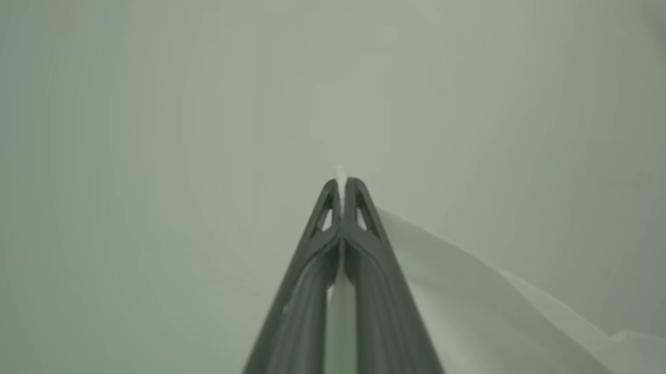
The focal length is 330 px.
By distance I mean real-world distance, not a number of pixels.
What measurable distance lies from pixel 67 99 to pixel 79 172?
9.1 cm

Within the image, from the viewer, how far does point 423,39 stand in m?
0.49

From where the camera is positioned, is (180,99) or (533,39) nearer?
(180,99)

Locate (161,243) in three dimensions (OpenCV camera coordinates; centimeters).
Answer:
(-19.8, 6.4, 37.3)

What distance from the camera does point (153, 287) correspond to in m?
0.36

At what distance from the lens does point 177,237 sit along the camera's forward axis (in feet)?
1.24

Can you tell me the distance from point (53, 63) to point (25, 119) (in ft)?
0.24

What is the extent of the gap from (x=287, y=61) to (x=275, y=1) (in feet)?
0.31

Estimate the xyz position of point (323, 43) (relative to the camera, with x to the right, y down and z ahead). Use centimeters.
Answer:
(-1.3, -20.9, 46.1)

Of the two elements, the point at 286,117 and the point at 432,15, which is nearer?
the point at 286,117

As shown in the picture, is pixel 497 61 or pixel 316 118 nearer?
pixel 316 118

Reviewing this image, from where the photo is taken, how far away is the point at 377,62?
0.48 metres

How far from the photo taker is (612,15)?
53.8cm

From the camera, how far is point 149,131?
388 mm

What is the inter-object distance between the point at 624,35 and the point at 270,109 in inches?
24.94

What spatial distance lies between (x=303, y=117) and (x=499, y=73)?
0.32m

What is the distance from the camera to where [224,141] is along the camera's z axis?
1.327ft

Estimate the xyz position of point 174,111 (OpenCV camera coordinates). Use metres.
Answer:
(-0.196, -0.094, 0.398)

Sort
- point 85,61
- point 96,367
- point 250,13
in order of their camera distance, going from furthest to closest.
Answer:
1. point 250,13
2. point 85,61
3. point 96,367

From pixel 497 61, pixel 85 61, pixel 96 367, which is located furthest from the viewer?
pixel 497 61

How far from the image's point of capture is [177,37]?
0.42 meters

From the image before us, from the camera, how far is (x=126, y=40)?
397 millimetres

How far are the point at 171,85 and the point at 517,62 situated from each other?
1.697 feet
